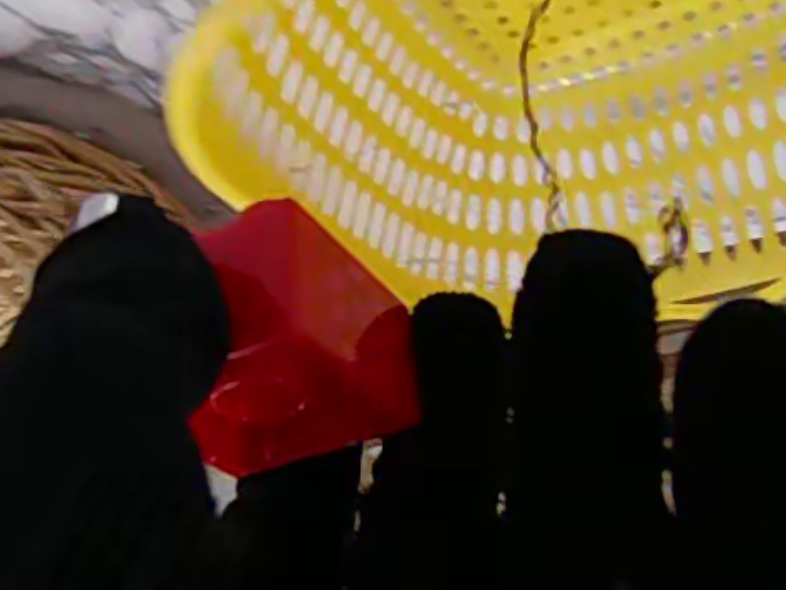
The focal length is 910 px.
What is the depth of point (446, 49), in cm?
23.8
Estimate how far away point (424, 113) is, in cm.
24.3
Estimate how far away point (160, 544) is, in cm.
6.9
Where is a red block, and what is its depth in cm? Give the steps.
Location: (318, 389)
Edges: (282, 199), (308, 456)
Apparent size = √((308 − 282)² + (456 − 199)²) = 258 px
Actual size ≈ 3.5 cm
Distance = focal length × actual size ÷ apparent size = 910 × 3.5 ÷ 258 = 12.3 cm
